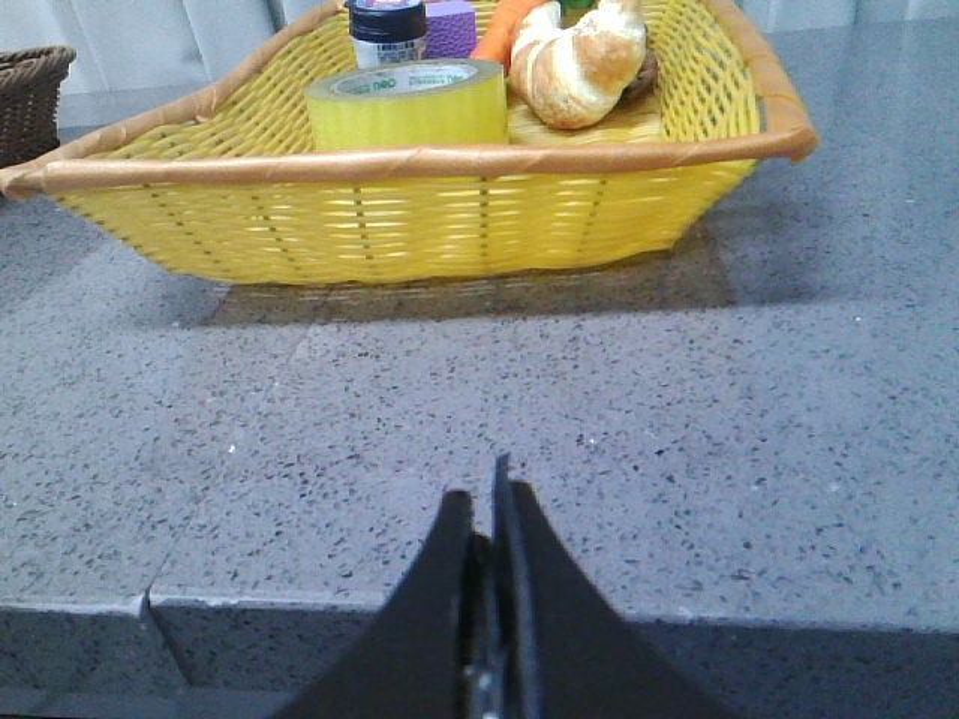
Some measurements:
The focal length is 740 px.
- So in this shot, is the dark-lidded jar right or left of the croissant?
[1] left [2] right
- 1
- The tape to the right of fingertips?
[1] Yes [2] No
- 2
- Would 180 millimetres of travel straight ahead put the fingertips further forward than the tape?
[1] No [2] Yes
- 1
- Which sideways move, left or right, gets the gripper away from the yellow basket at column 212, row 180?
[1] left [2] right
- 2
- Determine whether the yellow basket at column 212, row 180 is down or up from the dark-lidded jar in the image.
[1] down [2] up
- 1
